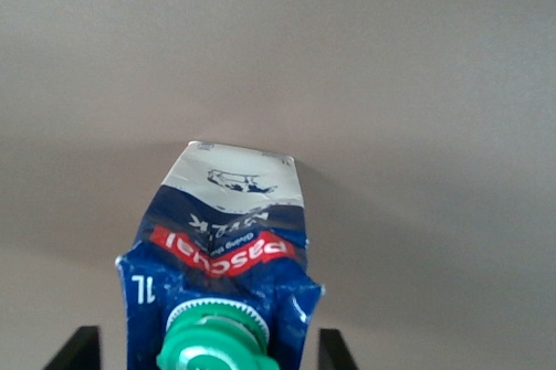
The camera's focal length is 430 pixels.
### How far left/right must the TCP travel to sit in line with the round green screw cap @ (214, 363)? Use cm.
right by 0.3

